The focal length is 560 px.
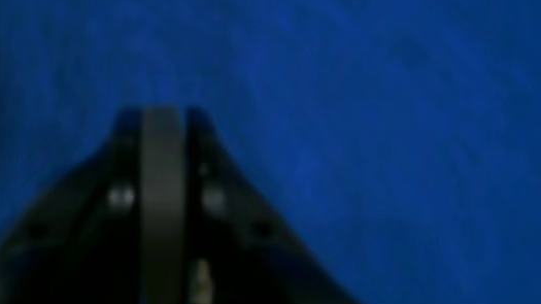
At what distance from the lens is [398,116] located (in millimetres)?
186

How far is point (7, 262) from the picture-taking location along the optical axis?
0.243 ft

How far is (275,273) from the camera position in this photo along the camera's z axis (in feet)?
0.26

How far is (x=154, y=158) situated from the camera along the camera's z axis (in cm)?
10.0

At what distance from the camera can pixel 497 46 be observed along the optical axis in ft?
0.63

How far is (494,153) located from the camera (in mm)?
192

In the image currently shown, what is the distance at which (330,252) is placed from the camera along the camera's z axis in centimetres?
18.4

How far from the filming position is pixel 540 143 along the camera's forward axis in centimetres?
19.5

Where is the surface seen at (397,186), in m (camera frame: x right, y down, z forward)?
(0.038, 0.011, 0.187)

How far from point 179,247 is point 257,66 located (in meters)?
0.09

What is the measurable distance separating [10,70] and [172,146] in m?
0.09

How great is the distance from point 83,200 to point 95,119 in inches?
3.33

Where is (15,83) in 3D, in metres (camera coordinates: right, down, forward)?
(-0.080, -0.022, 0.165)

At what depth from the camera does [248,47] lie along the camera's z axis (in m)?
0.18

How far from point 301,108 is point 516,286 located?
0.293ft

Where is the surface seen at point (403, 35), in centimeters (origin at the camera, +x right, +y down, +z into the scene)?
(3.9, -3.5, 18.5)
